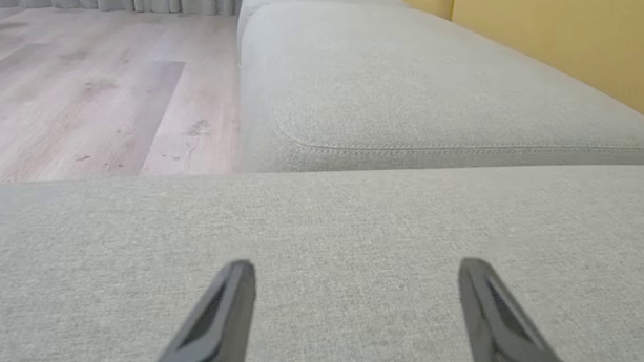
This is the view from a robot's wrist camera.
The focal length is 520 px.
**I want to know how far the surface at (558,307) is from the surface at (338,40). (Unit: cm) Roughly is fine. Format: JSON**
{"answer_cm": 77}

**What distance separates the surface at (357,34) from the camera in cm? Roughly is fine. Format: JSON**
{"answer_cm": 100}

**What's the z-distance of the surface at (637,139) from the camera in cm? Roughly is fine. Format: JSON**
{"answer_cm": 64}

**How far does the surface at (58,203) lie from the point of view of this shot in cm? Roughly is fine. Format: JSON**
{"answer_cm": 33}

